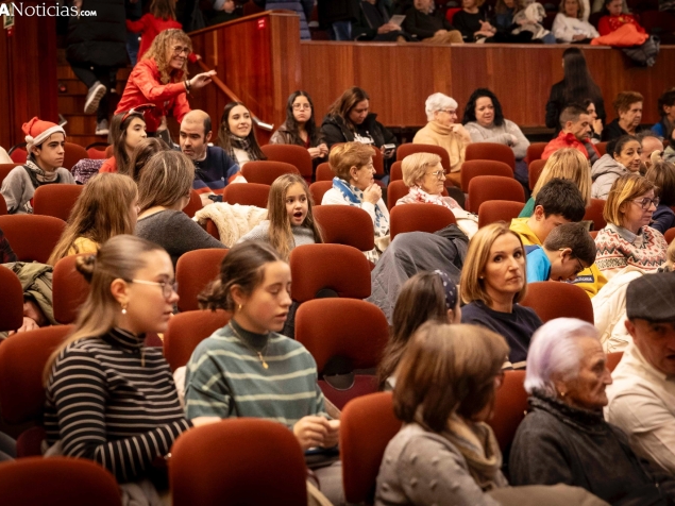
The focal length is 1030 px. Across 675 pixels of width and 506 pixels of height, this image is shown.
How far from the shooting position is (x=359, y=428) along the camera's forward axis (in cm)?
220

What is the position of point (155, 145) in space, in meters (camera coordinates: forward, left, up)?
(4.52, 0.80, 0.47)

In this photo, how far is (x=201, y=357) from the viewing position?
2.42m

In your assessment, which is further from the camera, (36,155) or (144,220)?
(36,155)

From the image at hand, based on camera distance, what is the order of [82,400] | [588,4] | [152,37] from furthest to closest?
[588,4], [152,37], [82,400]

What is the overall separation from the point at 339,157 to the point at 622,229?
146 centimetres

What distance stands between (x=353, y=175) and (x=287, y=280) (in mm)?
2678

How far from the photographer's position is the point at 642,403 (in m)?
2.64

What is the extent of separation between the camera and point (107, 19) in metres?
7.12

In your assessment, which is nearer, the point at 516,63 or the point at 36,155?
the point at 36,155

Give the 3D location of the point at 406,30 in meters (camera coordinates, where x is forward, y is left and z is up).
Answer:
(9.11, -0.61, 1.97)

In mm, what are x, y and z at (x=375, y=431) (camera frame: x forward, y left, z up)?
(2225, -83, -384)

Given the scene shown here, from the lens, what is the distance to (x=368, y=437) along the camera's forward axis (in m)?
2.21

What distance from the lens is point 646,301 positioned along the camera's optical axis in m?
2.69

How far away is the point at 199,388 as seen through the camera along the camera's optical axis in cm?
239

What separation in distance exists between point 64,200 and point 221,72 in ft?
12.5

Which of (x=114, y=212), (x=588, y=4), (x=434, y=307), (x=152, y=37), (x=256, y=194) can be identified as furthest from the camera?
(x=588, y=4)

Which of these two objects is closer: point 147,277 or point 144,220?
point 147,277

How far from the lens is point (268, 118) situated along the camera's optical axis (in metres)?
7.50

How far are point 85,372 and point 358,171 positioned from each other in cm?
316

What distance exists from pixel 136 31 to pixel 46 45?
75 cm

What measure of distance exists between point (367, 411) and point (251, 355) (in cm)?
38

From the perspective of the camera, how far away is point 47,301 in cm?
333
